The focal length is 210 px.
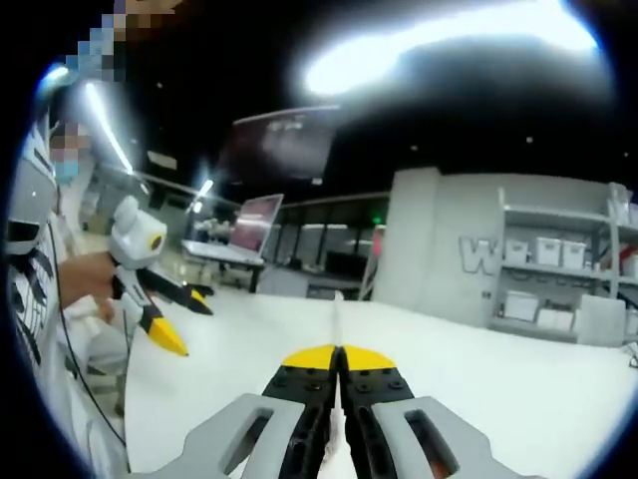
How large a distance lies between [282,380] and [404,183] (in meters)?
3.761

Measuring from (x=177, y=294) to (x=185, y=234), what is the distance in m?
5.032

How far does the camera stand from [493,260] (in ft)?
8.210

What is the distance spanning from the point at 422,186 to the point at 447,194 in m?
0.452

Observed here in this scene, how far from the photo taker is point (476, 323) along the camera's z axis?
243.0 centimetres

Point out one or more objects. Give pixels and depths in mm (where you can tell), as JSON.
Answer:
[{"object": "bag", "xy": [336, 314]}, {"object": "laptop-like display", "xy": [254, 220], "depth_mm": 813}, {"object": "large dark screen", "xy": [279, 145], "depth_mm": 760}]

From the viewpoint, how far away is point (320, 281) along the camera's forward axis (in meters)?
2.671

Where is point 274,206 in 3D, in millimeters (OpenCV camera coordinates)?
(-215, -154, 739)

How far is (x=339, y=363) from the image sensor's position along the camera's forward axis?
0.338 feet

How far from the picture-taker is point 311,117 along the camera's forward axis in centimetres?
72.9

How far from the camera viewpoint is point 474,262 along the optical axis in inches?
106.15

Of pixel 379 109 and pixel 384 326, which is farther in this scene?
pixel 379 109

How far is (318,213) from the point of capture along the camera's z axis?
4.961 m

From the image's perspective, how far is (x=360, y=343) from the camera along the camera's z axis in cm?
48.0

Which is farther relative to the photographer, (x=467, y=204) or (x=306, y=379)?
(x=467, y=204)

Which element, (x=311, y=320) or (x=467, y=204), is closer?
(x=311, y=320)

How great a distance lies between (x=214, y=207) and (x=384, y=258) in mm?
4064

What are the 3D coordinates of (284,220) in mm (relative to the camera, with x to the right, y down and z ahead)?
(-1300, -745, 5467)
